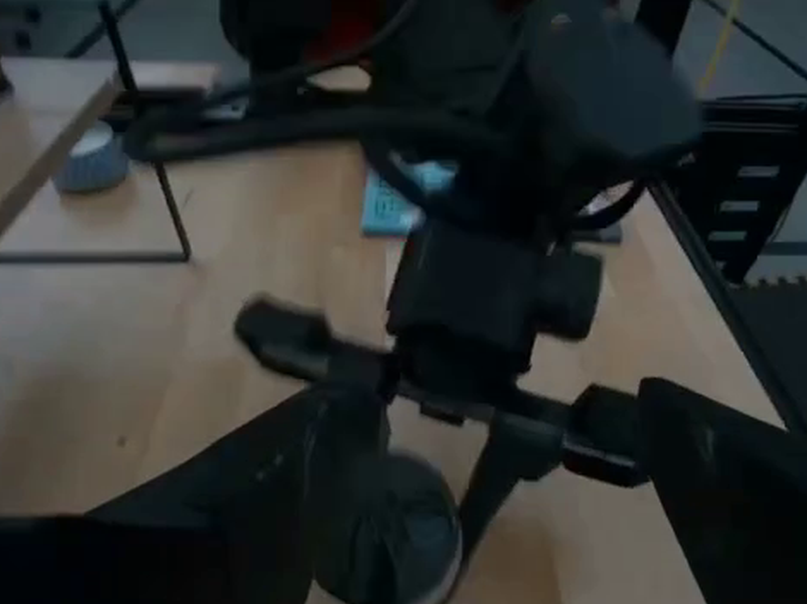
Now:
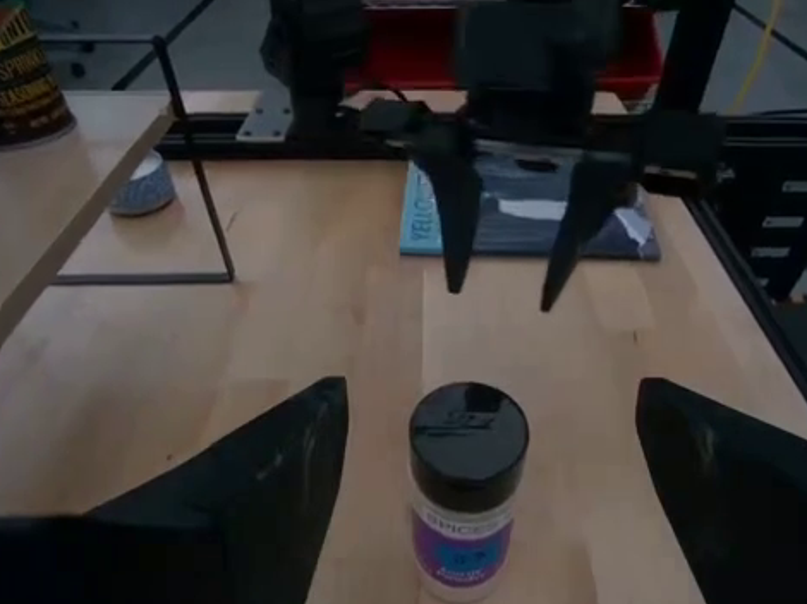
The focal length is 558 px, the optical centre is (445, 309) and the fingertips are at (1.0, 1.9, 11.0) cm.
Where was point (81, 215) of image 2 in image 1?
[19, 188]
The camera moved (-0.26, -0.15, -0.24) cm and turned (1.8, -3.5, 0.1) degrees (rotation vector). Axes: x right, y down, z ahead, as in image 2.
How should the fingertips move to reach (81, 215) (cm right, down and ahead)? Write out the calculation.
Match in image 1: (19, 188)
Lens distortion: small
Corrected for the turn = (19, 188) rotated by (-1.8, 3.5, -0.1) degrees = (73, 212)
Parallax in x = 73 - 81 = -8 px, too small to triangulate
Depth ≈ 24.6 cm
Right of the camera ≈ -16.3 cm
Down from the camera ≈ -4.2 cm
From the fingertips = (right, down, depth) - fingertips = (-16.3, -4.2, 24.6) - (1.0, 1.9, 11.0) = (-17.3, -6.1, 13.6) cm
Would the fingertips close on that exact spot? no
